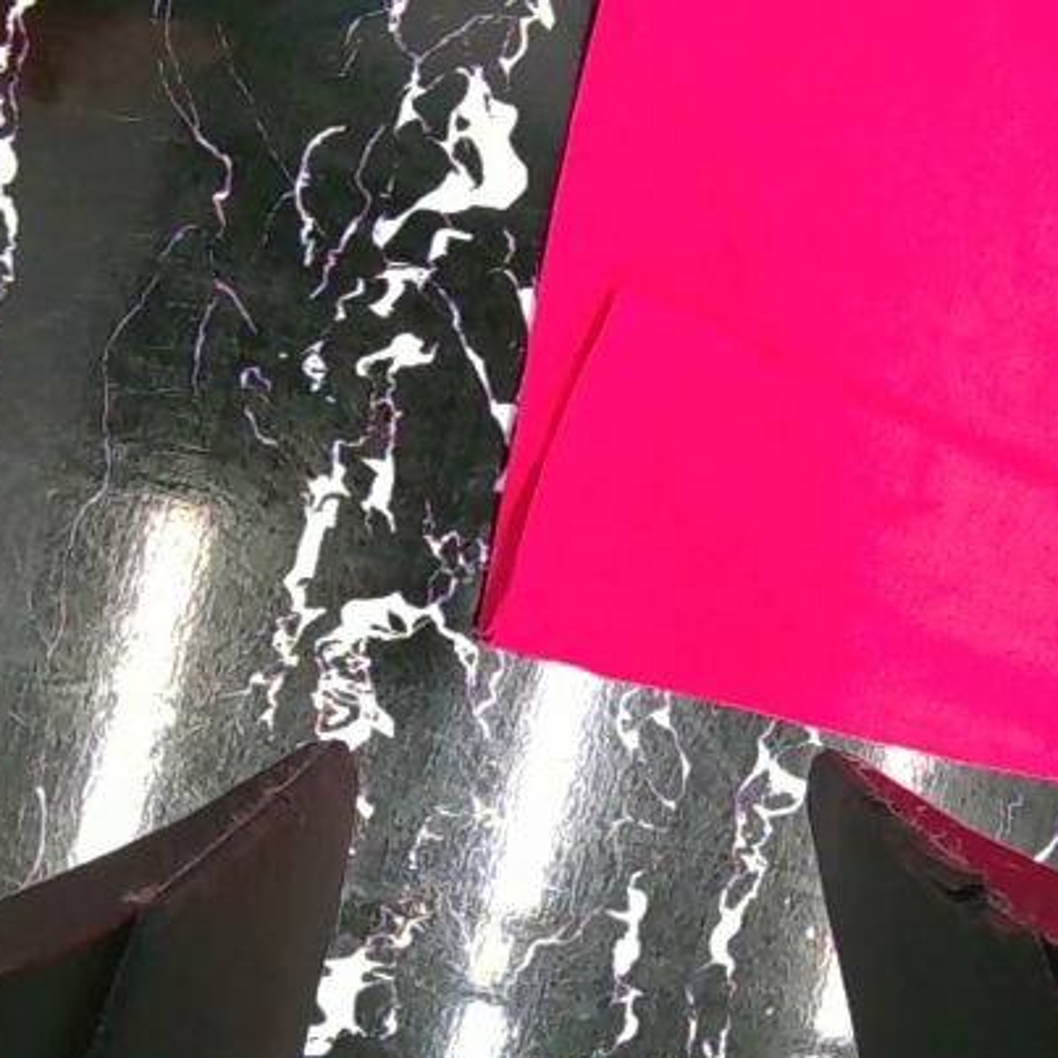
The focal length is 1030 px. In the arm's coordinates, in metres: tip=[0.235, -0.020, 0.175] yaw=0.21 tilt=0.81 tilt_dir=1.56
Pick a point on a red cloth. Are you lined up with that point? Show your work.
Red cloth: pixel (977, 392)
Spot straight below the gripper: (462, 658)
Error right in the picture: about 0.169 m
Error up in the picture: about 0.087 m
Picture right, in the arm's axes = (cos(yaw), sin(yaw)) = (cos(0.21), sin(0.21)) = (0.978, 0.208)
Picture up, in the arm's axes = (-sin(yaw), cos(yaw)) = (-0.208, 0.978)
Move = error right * picture right + error up * picture up = 0.169 * (0.978, 0.208) + 0.087 * (-0.208, 0.978) = (0.147, 0.120) m
Goal = tip + move = (0.235, -0.020) + (0.147, 0.120) = (0.382, 0.100) m
Distance to move = sqrt(0.147^2 + 0.120^2) = 0.190 m
Lined up (within 0.02 m)? 0.190 >= 0.02, so no
